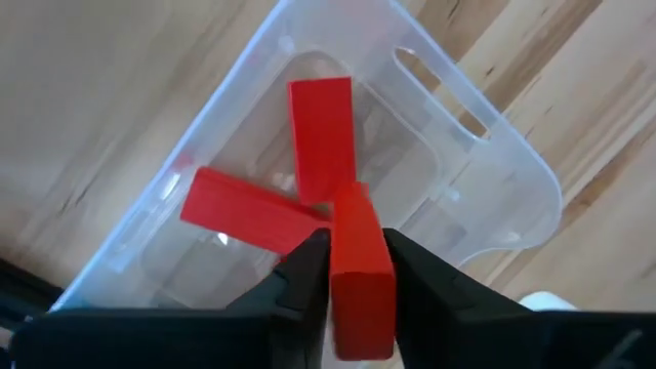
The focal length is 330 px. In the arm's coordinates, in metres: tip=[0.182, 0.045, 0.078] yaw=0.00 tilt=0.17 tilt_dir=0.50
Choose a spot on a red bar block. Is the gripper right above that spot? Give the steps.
Red bar block: at (363, 278)
Where the gripper would land: (333, 195)
Error right in the image ≈ -0.009 m, after correcting for the viewing angle (in raw pixels, the point is right of the landing spot)
Error up in the image ≈ 0.010 m, after correcting for the viewing angle (in raw pixels, the point is below the landing spot)
Image right, in the arm's axes = (cos(yaw), sin(yaw)) = (cos(0.00), sin(0.00)) = (1.000, 0.000)
Image up, in the arm's axes = (-sin(yaw), cos(yaw)) = (0.000, 1.000)
Move = error right × image right + error up × image up = -0.009 × (1.000, 0.000) + 0.010 × (0.000, 1.000) = (-0.009, 0.010) m
Target = tip + move = (0.182, 0.045) + (-0.009, 0.010) = (0.173, 0.055) m
Distance to move = √((-0.009)² + 0.010²) = 0.013 m
Lined up (within 0.02 m)? 0.013 < 0.02, so yes
